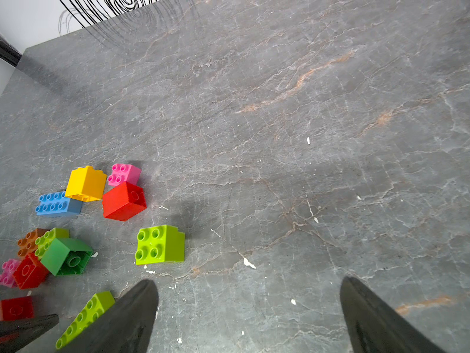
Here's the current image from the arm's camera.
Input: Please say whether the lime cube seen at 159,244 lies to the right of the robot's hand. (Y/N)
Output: N.
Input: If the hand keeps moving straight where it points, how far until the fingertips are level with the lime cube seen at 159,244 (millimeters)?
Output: 78
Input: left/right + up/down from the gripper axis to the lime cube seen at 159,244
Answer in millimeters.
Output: left by 86; down by 51
